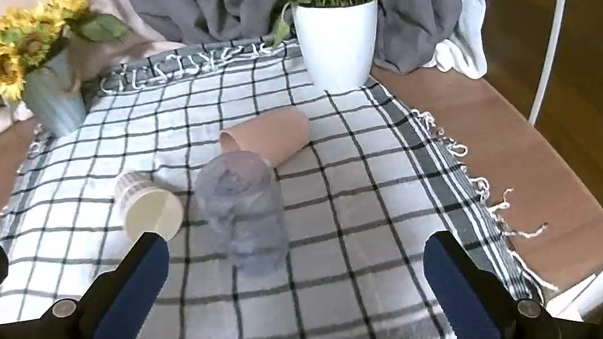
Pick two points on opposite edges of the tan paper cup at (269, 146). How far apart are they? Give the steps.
Actual span ~ 6.8 cm
Endpoints: (257, 116), (277, 165)
Span in the image = sqrt((277 - 257)**2 + (165 - 116)**2) = 53 px
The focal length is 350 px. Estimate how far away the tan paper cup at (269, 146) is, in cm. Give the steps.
Distance from the camera = focal length * actual span / span in the image = 350 * 6.8 / 53 = 44.9 cm
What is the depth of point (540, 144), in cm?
43.5
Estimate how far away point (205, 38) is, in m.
0.70
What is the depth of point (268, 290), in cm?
32.6
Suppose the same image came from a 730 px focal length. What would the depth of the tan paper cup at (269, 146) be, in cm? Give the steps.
Distance from the camera = focal length * actual span / span in the image = 730 * 6.8 / 53 = 93.7 cm
